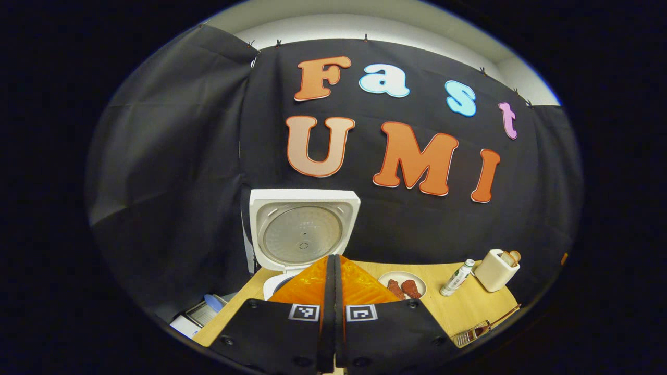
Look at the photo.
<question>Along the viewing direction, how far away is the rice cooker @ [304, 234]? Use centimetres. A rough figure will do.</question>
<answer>34</answer>
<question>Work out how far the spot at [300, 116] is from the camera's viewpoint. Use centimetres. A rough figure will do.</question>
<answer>73</answer>
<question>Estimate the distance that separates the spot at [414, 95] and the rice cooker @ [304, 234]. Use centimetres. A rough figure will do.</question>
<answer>78</answer>
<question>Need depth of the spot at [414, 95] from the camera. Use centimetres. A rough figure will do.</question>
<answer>59</answer>
